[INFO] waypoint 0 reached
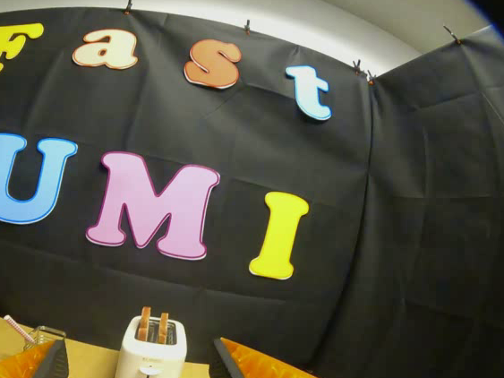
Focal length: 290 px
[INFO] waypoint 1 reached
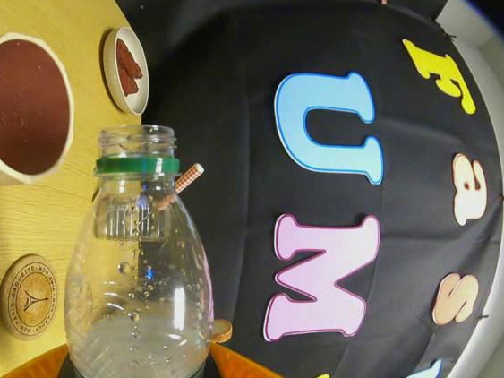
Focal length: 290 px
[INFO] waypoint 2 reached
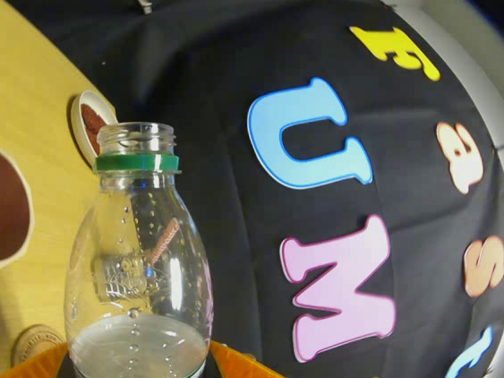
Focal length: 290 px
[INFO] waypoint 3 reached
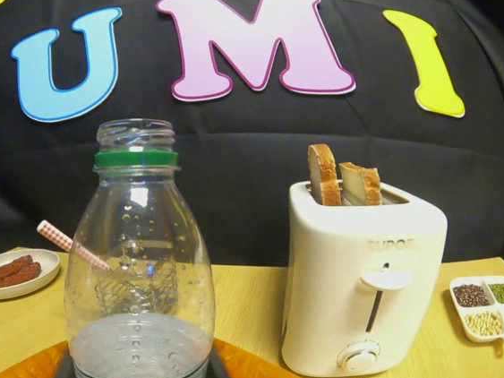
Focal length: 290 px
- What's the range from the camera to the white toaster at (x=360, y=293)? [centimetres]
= 17.4
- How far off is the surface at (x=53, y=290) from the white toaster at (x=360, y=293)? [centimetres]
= 43.7
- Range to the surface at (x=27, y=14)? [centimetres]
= 50.3
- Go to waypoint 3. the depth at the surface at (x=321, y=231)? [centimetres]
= 18.2
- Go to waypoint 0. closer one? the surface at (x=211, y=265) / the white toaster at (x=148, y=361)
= white toaster at (x=148, y=361)
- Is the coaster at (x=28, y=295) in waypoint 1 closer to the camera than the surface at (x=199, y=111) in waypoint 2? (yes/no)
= Yes
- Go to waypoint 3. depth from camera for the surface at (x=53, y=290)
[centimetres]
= 35.7
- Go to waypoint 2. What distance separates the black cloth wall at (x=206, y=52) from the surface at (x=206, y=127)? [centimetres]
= 32.1
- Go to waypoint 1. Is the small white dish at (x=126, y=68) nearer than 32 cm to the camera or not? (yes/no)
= No
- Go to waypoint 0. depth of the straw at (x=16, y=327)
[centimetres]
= 35.7
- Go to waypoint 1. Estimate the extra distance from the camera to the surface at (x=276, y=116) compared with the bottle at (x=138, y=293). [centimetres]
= 62.9
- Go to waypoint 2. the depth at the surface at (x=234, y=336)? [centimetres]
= 58.4
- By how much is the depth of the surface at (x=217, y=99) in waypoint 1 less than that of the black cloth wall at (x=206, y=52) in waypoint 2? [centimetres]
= 12.2
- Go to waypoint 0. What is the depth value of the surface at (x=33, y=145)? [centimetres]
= 69.5
